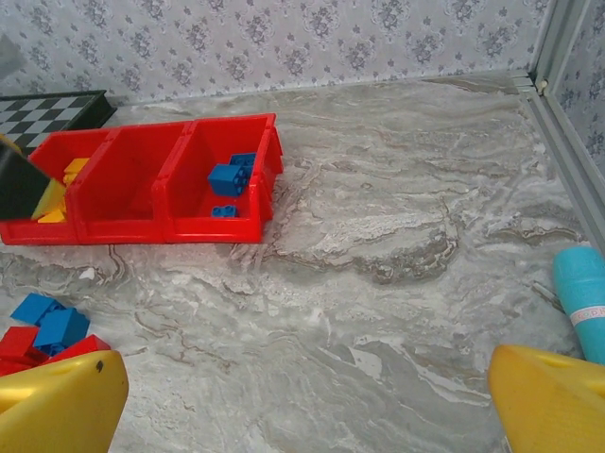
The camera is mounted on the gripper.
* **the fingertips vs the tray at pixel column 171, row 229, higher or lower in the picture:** lower
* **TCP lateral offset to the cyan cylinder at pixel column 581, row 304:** 23.3 centimeters to the right
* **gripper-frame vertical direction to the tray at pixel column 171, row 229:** down
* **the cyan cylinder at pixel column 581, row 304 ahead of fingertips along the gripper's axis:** 17.9 centimeters
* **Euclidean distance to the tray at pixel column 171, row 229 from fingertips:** 37.9 centimeters
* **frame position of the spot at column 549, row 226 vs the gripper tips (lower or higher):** higher
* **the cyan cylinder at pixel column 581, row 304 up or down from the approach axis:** down
